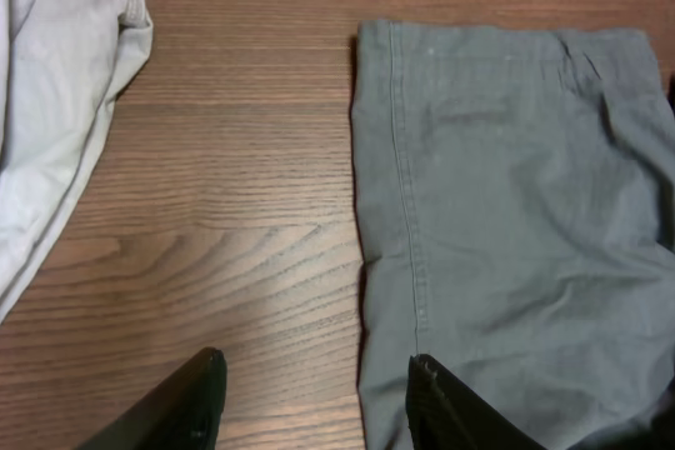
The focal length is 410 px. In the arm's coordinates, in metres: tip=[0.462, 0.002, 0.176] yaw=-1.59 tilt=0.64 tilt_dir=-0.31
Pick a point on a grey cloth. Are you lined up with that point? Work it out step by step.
Grey cloth: pixel (538, 181)
Going straight down, the gripper lands at: (260, 316)
Gap right in the image ≈ 0.222 m
Gap up in the image ≈ 0.106 m
Image right, in the arm's axes = (cos(yaw), sin(yaw)) = (cos(-1.59), sin(-1.59)) = (-0.019, -1.000)
Image up, in the arm's axes = (-sin(yaw), cos(yaw)) = (1.000, -0.019)
Move = gap right × image right + gap up × image up = 0.222 × (-0.019, -1.000) + 0.106 × (1.000, -0.019) = (0.102, -0.224) m
Target = tip + move = (0.462, 0.002) + (0.102, -0.224) = (0.564, -0.222) m
Length of the move = √(0.102² + (-0.224)²) = 0.246 m
Lined up (within 0.02 m)? 0.246 ≥ 0.02, so no
